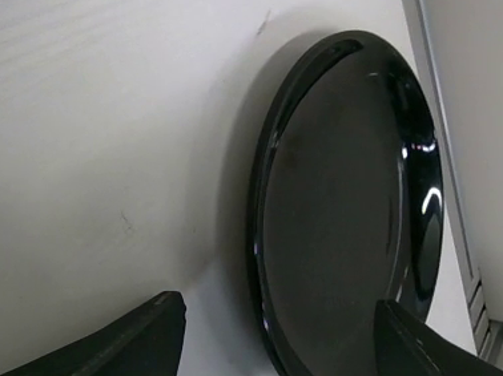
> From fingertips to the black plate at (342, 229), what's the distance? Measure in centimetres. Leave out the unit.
7.5
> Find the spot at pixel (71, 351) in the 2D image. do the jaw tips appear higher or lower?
higher
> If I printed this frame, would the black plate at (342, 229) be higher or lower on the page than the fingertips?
higher
